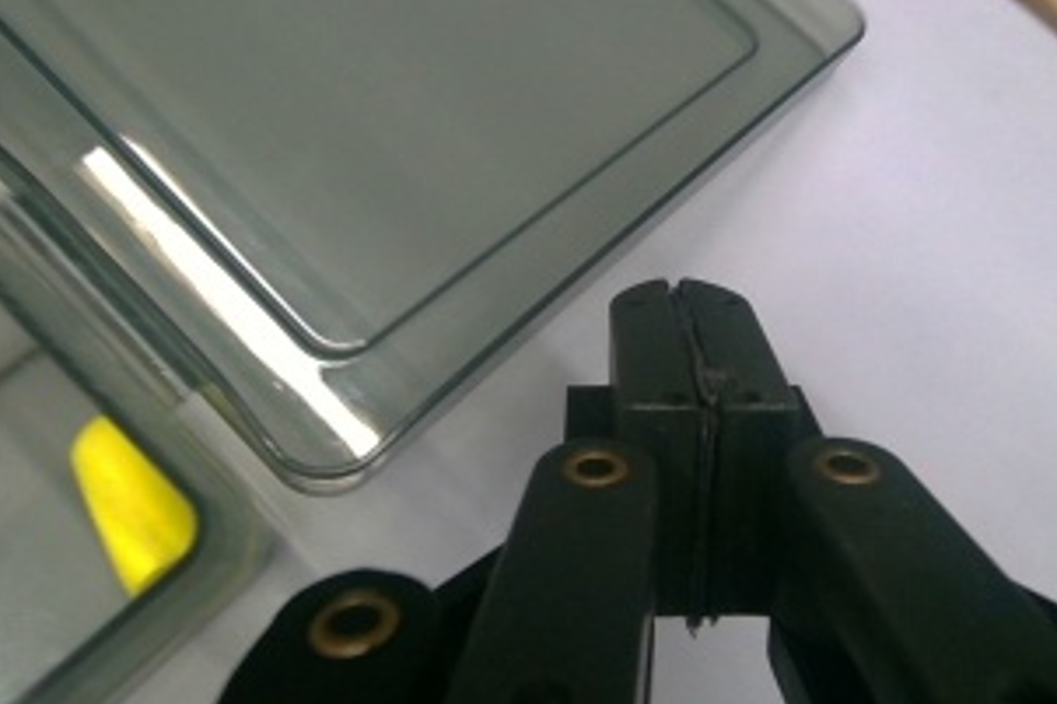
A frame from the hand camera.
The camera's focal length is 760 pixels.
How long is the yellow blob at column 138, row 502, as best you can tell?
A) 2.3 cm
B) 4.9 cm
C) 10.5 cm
A)
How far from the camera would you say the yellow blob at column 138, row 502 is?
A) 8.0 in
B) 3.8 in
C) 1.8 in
B)
